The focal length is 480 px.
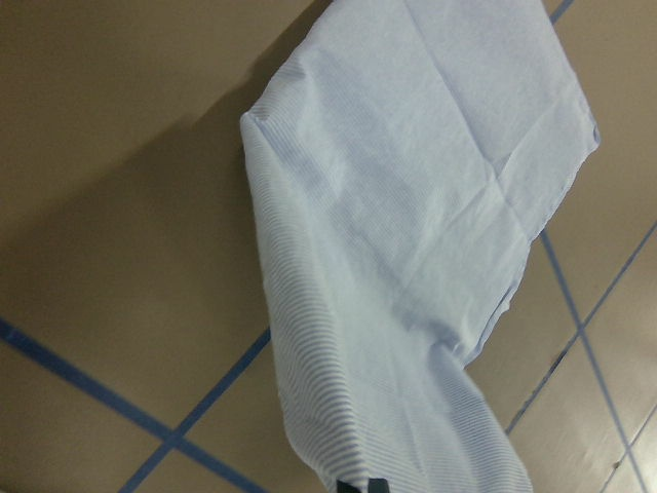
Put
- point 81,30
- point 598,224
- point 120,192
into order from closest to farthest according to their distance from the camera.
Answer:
point 81,30 < point 120,192 < point 598,224

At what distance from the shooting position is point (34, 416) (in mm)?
296

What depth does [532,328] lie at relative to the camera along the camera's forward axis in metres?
0.588

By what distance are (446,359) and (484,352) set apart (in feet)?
0.344

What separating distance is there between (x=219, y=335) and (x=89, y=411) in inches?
3.77

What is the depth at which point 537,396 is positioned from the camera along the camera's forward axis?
0.633 metres

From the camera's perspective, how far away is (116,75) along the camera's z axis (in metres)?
0.277

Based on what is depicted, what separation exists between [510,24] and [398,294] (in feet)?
0.870

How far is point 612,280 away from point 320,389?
642mm

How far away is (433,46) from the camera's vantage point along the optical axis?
0.395 meters

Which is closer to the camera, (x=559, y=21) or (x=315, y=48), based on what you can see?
(x=315, y=48)

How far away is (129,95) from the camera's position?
28.3 centimetres

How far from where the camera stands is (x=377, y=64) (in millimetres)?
362

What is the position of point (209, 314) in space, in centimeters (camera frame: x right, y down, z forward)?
(-8.6, 4.7, 34.3)

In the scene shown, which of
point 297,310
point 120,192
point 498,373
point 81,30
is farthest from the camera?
point 498,373

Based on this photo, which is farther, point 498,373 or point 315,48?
point 498,373

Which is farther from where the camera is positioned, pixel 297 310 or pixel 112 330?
pixel 112 330

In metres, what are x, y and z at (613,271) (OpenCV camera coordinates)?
(0.401, 0.031, 0.672)

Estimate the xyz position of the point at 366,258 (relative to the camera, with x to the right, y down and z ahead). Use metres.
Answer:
(0.031, 0.007, 0.395)

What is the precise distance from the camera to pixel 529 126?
481mm

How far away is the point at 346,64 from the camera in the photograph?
347mm

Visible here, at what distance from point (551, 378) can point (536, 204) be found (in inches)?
10.50

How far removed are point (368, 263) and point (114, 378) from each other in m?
0.206
